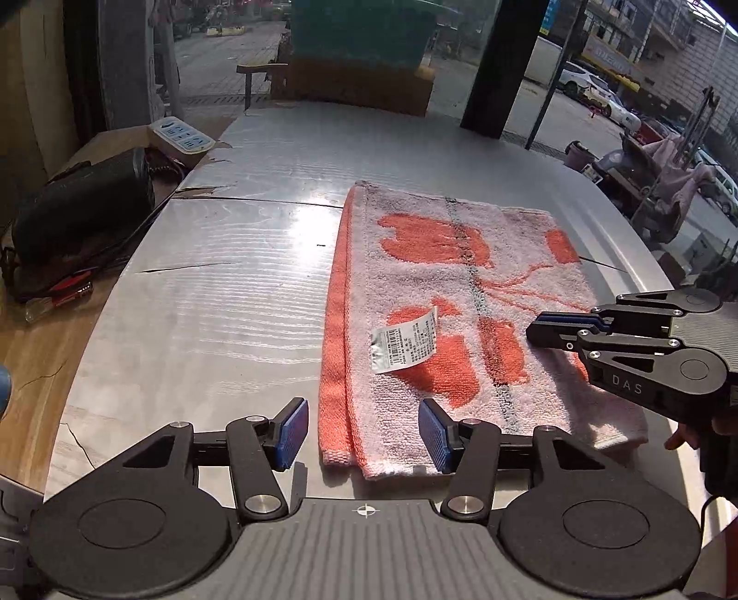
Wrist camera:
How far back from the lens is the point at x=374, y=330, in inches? 8.4 in
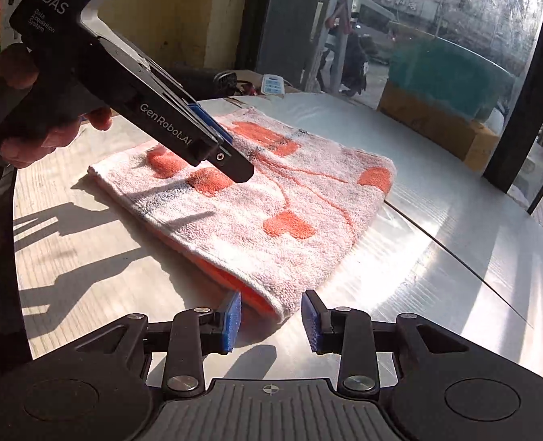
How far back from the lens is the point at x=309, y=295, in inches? 5.1 in
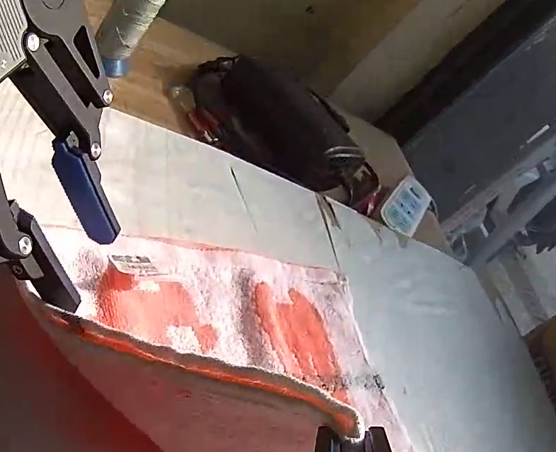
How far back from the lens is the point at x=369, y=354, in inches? 15.2 in
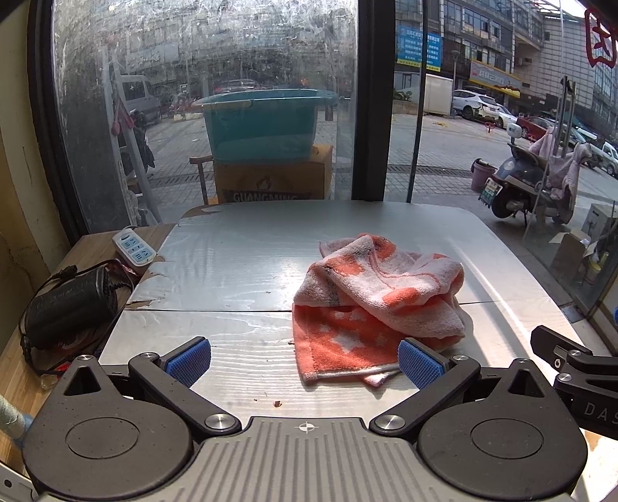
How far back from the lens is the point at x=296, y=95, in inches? 20.5 in
